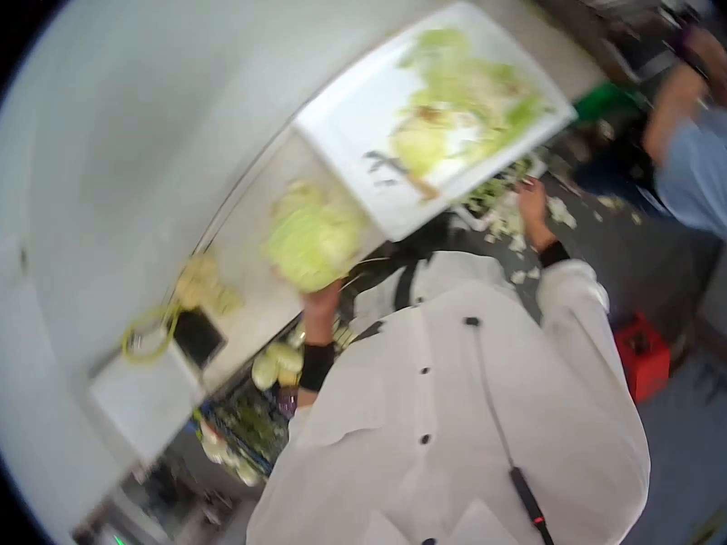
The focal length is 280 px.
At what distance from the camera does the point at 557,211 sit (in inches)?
46.35

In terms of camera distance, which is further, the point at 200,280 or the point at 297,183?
the point at 200,280

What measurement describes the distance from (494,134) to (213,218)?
0.88 m

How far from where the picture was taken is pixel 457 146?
59.3 centimetres

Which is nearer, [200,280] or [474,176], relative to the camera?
[474,176]

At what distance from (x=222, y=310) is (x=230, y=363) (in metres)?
0.26

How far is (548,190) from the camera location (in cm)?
127.2

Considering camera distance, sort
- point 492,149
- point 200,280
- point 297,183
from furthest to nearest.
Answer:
point 200,280 > point 297,183 > point 492,149

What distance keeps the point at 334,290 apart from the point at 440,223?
1.75 metres

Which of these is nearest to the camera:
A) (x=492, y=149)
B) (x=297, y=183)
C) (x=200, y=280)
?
(x=492, y=149)

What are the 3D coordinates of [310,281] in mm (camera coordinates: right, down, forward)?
(-73, 13, 381)

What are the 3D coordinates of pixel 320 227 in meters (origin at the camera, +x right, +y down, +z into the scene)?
(-0.058, -0.059, 0.366)

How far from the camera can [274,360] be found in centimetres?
117.6

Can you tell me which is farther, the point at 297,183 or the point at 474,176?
the point at 297,183

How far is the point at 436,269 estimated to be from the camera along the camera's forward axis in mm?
530

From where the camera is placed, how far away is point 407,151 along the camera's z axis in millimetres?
629

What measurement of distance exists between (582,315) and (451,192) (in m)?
0.42

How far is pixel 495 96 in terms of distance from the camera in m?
0.53

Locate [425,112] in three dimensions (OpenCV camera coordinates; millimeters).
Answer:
(142, -393, 590)

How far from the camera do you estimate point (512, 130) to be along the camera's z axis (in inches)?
21.29

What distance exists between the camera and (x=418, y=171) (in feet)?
2.08

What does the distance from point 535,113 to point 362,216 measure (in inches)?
20.68

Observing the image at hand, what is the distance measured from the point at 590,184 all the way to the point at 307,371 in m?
1.61
